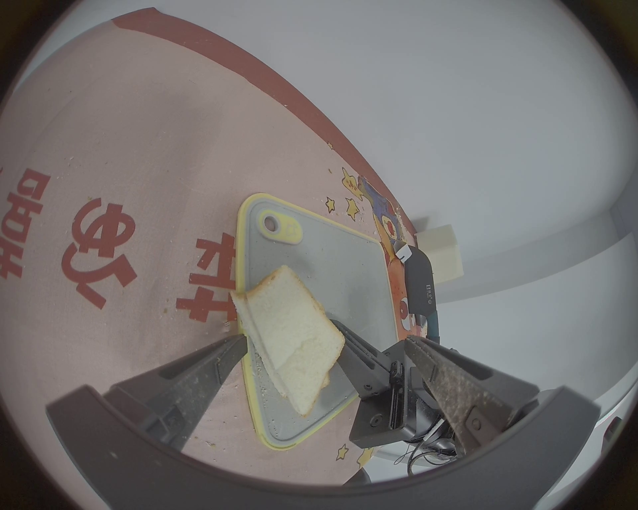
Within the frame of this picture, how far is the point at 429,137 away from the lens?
33.0cm

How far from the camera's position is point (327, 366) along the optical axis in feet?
0.33

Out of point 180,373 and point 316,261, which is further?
point 316,261

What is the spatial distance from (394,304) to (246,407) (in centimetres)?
28.2

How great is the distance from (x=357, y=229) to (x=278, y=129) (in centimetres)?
17.2

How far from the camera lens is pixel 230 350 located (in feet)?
0.26

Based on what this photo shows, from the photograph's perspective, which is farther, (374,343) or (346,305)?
(374,343)

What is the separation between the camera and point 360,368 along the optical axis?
0.12 meters

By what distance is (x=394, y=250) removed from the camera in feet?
1.22

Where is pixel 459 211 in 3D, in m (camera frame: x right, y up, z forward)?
(0.601, 0.181, 0.606)

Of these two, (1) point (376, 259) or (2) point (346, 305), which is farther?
(1) point (376, 259)

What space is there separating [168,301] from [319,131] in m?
0.31

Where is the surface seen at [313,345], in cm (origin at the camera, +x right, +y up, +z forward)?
(-0.2, -5.7, 10.1)

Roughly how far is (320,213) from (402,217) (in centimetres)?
47.2

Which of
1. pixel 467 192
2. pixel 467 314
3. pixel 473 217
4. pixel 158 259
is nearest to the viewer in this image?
pixel 158 259

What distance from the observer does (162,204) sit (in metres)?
0.08

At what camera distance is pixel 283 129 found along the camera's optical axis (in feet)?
0.61

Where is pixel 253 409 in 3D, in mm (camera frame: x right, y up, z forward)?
(-40, -98, 82)

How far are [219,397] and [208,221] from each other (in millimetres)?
106

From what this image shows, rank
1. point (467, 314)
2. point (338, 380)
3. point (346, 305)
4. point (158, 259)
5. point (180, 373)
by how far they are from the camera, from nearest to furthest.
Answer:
point (180, 373)
point (158, 259)
point (338, 380)
point (346, 305)
point (467, 314)

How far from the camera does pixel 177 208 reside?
0.09m

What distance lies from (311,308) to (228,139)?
15.3 cm

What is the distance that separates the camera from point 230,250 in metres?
0.11
